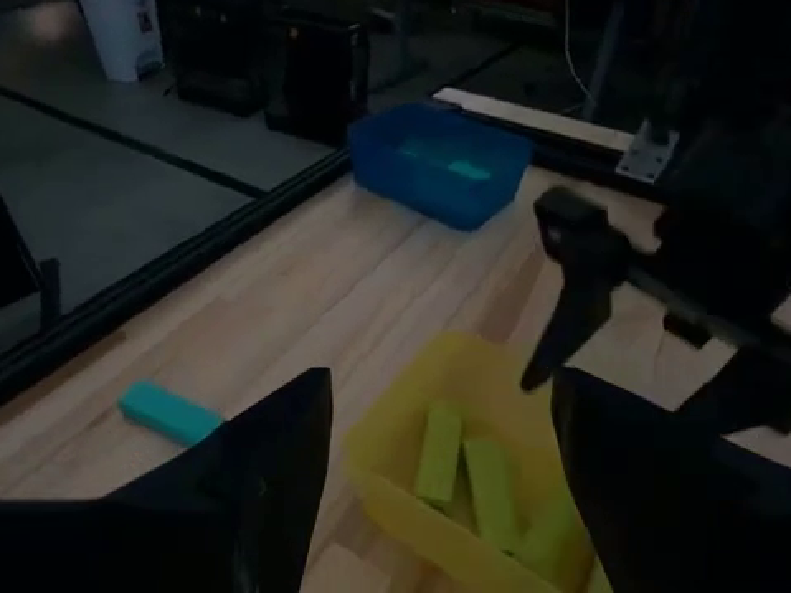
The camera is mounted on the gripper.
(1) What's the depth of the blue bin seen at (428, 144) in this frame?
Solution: Roughly 0.666 meters from the viewpoint.
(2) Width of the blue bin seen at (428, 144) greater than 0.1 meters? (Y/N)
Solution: Y
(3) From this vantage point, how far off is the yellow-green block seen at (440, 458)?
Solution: Depth: 0.344 meters.
